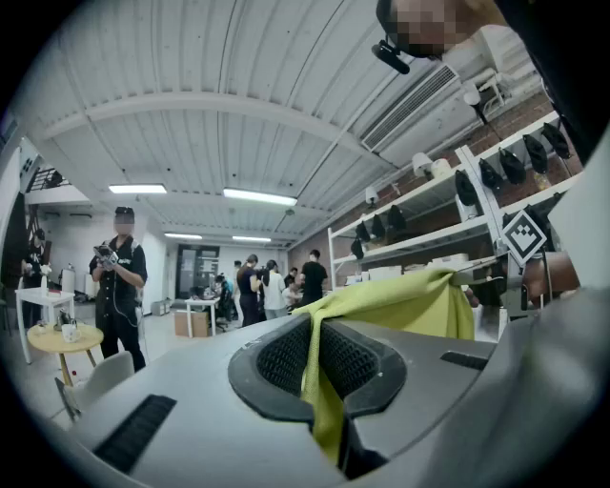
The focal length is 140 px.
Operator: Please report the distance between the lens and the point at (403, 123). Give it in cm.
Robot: 107.9 centimeters or so.
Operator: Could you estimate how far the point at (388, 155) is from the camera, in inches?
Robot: Estimated at 59.8 inches.
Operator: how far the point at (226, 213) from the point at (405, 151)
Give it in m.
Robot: roughly 3.936 meters
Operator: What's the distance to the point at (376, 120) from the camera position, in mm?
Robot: Around 1356 millimeters.
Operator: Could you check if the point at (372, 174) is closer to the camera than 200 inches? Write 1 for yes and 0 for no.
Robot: 1
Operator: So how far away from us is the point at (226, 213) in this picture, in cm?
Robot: 342.0 centimeters.
